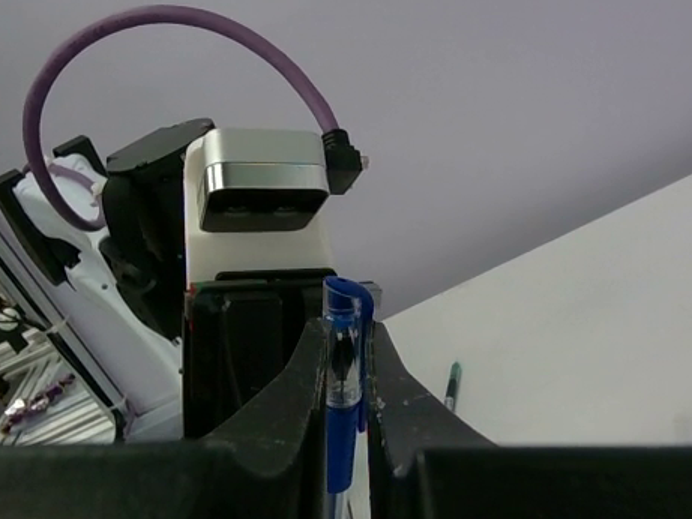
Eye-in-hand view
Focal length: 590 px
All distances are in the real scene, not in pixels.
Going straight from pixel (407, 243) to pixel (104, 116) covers 421 millimetres.
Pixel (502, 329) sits 677 millimetres from the camera.
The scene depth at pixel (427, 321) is 753 millimetres.
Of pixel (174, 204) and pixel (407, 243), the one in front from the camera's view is pixel (174, 204).
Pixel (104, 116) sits 701 millimetres from the camera.
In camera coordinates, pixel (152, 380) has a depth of 835 millimetres.
